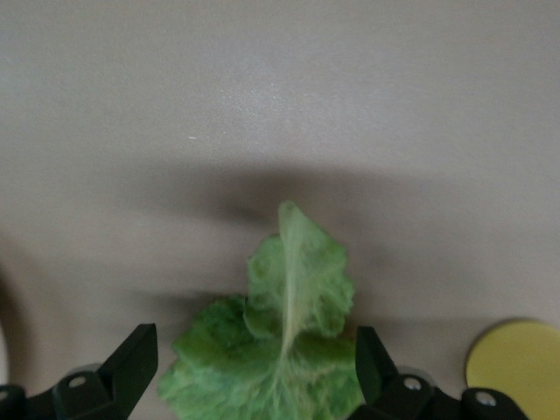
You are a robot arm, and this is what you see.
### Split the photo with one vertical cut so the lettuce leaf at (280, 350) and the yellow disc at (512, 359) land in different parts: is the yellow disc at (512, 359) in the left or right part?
right

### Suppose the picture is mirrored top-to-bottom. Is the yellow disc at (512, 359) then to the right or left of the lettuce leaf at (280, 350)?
right

